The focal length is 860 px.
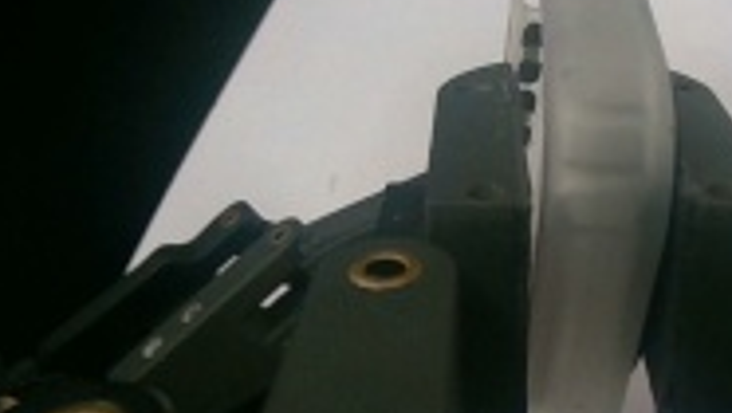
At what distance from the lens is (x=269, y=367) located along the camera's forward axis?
6.84 inches

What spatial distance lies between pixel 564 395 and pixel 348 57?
13.49 inches

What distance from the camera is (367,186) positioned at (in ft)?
1.196

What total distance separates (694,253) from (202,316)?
0.116 meters

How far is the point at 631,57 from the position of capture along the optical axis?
0.087 m

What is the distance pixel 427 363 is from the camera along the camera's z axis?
66 mm

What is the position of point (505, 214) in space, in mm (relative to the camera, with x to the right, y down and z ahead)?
(13, 1, 80)

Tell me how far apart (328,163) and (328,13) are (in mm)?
100

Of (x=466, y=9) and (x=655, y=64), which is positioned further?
(x=466, y=9)

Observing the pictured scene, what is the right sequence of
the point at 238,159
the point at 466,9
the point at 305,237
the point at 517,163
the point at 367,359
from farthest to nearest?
1. the point at 238,159
2. the point at 466,9
3. the point at 305,237
4. the point at 517,163
5. the point at 367,359

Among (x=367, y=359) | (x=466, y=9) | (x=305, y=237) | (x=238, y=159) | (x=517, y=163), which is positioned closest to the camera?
(x=367, y=359)

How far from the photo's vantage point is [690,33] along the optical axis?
249mm

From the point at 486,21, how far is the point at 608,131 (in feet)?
0.882

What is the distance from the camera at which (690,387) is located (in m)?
0.083

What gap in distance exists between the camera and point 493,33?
1.090ft

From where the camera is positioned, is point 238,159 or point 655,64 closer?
point 655,64

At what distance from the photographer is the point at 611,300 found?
0.282 feet

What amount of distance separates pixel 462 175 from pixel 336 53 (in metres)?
0.354

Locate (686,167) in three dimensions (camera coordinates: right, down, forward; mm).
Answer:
(32, -4, 82)

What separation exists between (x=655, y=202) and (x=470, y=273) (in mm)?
19

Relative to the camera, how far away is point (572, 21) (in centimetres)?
9.3

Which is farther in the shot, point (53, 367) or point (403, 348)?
point (53, 367)

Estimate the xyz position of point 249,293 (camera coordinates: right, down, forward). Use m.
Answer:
(-0.022, 0.017, 0.174)
